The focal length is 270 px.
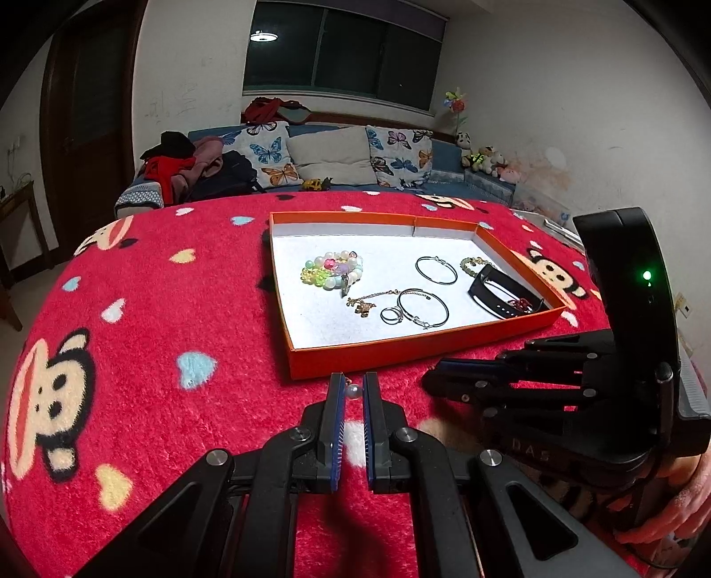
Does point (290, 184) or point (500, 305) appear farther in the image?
point (290, 184)

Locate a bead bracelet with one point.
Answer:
(331, 268)

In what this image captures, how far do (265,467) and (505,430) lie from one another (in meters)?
0.095

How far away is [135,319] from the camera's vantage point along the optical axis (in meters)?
0.176

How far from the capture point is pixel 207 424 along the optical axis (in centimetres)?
13.2

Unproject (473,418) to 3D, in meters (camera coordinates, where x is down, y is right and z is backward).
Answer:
(0.073, 0.079, -0.162)

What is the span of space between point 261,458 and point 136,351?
0.164m

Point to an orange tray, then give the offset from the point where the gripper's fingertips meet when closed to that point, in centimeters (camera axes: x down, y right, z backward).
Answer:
(400, 351), offset (-0.7, 2.9, -4.4)

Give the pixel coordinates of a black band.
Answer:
(502,291)

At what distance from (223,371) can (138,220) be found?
13.43 inches

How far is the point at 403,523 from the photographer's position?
107 millimetres

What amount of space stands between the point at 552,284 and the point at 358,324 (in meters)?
0.335

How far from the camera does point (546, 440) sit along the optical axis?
0.254 feet

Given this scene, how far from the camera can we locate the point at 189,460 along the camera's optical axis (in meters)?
0.113

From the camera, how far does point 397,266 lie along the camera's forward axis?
0.932 ft

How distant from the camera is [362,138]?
160.1 cm

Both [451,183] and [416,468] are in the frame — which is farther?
[451,183]

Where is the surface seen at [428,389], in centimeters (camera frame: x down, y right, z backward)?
(5.4, 4.8, -17.4)

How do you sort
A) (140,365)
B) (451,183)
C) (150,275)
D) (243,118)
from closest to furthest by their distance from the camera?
(140,365)
(150,275)
(243,118)
(451,183)

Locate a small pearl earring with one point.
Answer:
(354, 391)

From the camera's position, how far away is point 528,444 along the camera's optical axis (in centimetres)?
8.3
